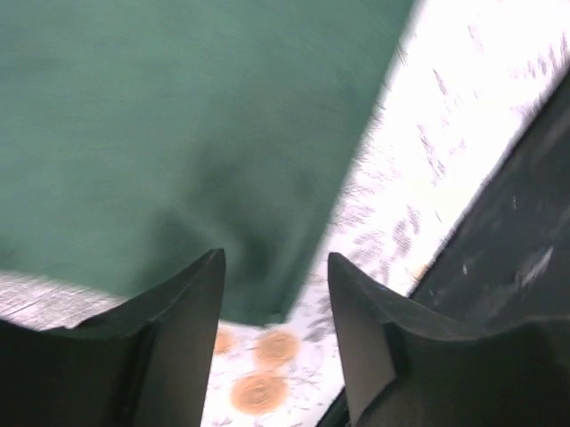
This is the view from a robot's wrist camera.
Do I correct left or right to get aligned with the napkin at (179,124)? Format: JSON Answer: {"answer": "left"}
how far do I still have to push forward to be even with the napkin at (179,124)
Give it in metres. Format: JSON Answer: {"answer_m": 0.057}
